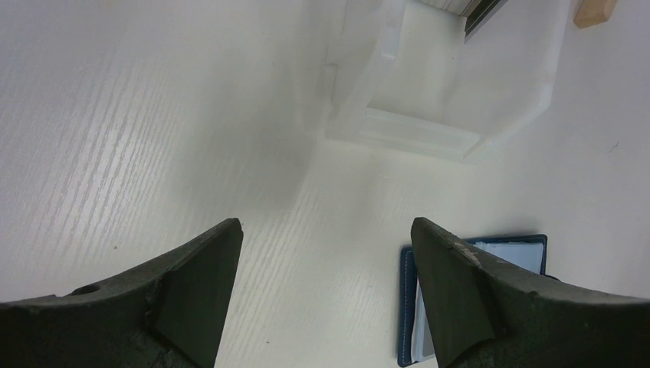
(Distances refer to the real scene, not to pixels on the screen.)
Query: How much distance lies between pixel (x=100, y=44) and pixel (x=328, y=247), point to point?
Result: 7.3 in
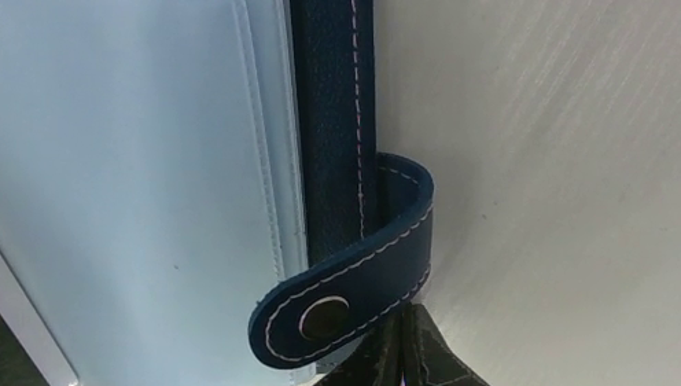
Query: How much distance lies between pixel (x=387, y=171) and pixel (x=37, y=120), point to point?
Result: 2.4 in
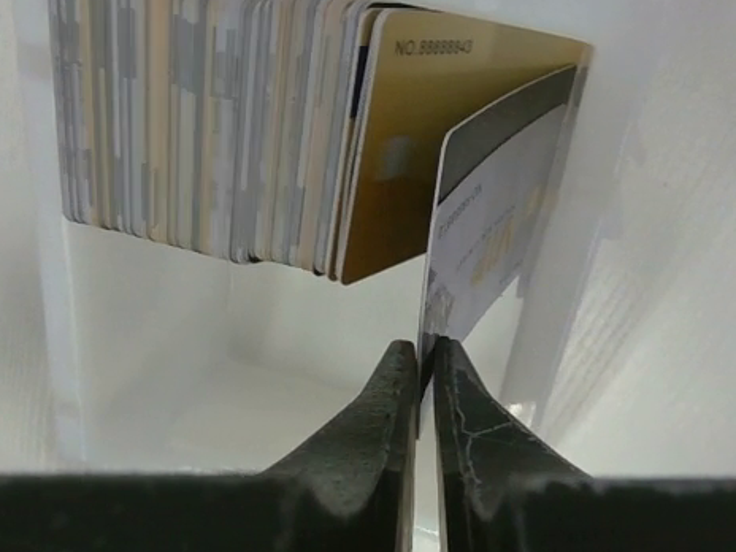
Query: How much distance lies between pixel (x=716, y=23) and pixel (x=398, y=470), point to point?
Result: 5.8 in
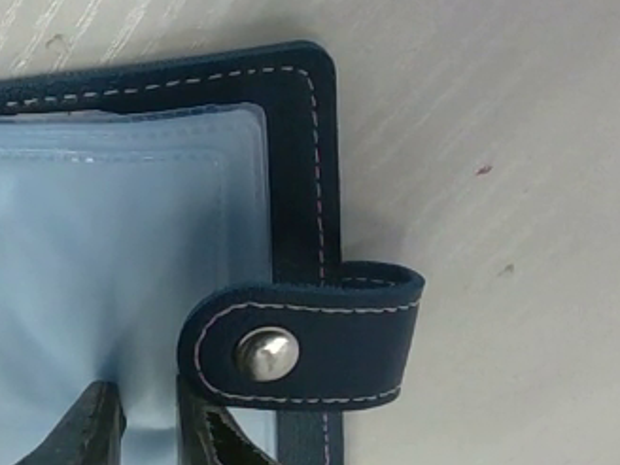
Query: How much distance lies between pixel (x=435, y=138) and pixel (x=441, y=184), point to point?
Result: 0.3 in
